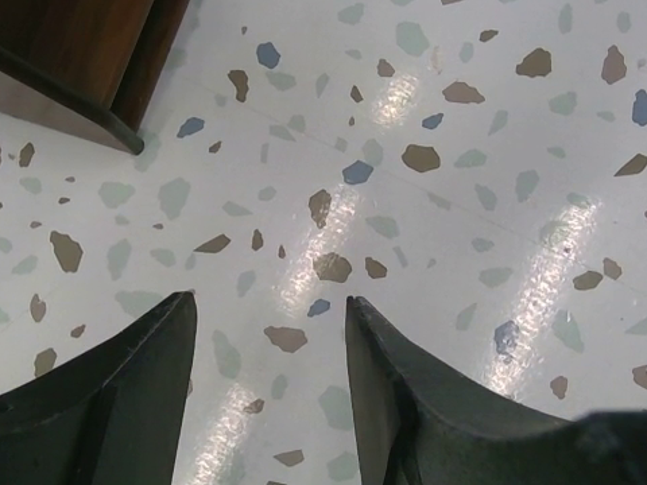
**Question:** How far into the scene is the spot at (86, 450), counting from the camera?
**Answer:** The depth at the spot at (86, 450) is 7.0 cm.

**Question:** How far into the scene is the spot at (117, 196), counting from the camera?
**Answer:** The depth at the spot at (117, 196) is 27.1 cm.

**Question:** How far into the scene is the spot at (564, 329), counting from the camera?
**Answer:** The depth at the spot at (564, 329) is 25.2 cm.

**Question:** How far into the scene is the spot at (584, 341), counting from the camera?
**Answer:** The depth at the spot at (584, 341) is 25.0 cm.

